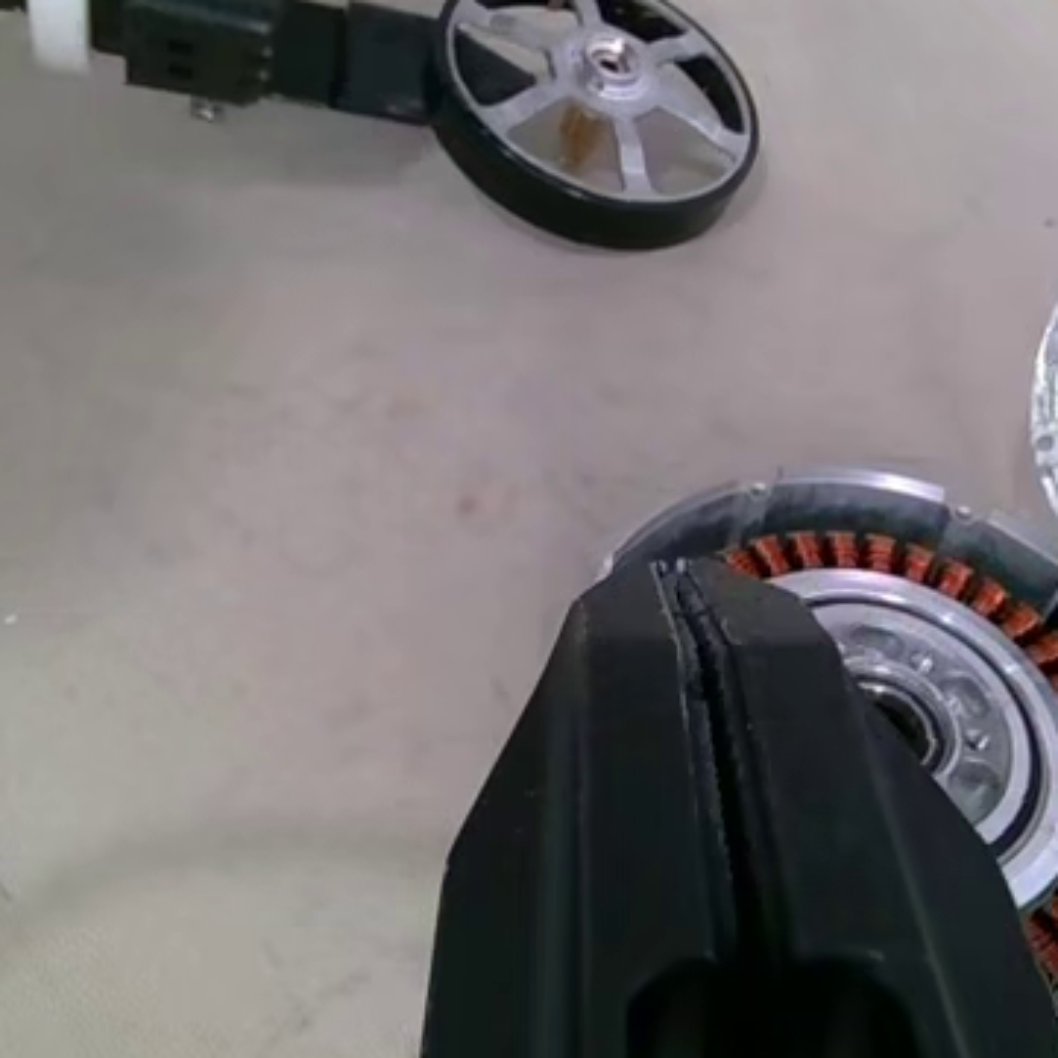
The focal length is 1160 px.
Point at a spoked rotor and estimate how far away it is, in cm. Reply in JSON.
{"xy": [602, 104], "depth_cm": 28.0}
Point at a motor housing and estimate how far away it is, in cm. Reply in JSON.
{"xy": [1027, 725], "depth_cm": 17.0}
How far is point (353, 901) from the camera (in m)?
0.165
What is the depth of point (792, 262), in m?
0.276
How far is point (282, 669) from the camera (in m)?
0.190
